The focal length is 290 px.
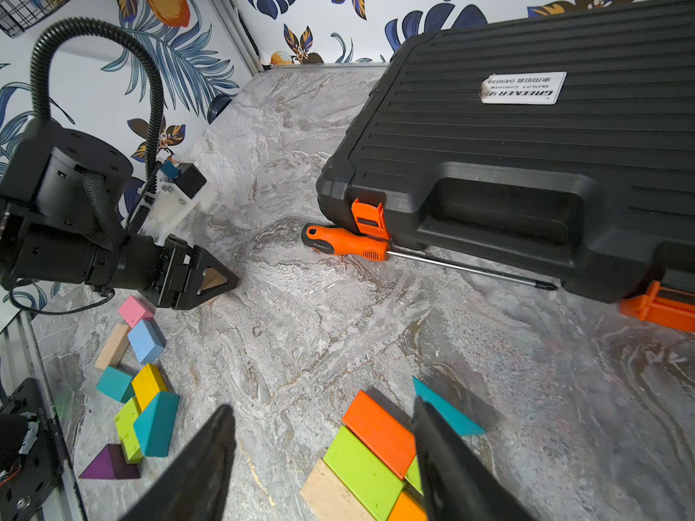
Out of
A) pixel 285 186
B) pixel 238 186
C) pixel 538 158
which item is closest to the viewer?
pixel 538 158

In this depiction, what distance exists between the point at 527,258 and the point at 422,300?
9.6 centimetres

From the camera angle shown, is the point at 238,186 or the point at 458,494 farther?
the point at 238,186

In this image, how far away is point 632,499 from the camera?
196 millimetres

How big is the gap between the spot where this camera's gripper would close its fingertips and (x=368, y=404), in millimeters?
172

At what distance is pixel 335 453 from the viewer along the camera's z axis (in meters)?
0.244

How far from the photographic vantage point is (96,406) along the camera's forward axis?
14.25 inches

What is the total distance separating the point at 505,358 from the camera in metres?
0.252

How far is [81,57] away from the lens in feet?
1.629

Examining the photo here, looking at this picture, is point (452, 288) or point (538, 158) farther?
point (452, 288)

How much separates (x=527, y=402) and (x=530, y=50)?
31.9 centimetres

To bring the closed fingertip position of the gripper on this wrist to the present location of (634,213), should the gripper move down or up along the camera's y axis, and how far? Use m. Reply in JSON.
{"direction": "up", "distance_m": 0.077}

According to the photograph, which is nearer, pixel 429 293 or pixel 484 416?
pixel 484 416

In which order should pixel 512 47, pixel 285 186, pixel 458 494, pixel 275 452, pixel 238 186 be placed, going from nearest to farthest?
pixel 458 494, pixel 275 452, pixel 512 47, pixel 285 186, pixel 238 186

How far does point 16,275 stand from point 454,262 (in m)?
0.385

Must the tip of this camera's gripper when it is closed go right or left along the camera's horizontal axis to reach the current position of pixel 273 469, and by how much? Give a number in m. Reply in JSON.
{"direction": "left", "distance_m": 0.061}

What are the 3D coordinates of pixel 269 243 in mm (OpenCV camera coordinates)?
(-113, -23, 405)

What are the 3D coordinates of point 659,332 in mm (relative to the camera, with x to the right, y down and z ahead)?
(227, 49, 232)

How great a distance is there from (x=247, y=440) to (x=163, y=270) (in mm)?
186

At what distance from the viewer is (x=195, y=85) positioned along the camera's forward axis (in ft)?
2.176

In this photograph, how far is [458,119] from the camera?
295 mm

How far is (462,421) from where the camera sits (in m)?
0.220

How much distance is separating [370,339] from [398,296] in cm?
5.1

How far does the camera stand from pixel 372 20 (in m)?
0.546

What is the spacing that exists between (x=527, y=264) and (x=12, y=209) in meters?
0.400

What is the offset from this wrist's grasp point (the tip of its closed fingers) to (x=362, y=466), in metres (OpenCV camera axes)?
(0.017, 0.103, 0.139)

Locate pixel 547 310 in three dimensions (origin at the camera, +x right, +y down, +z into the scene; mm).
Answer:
(168, 39, 261)
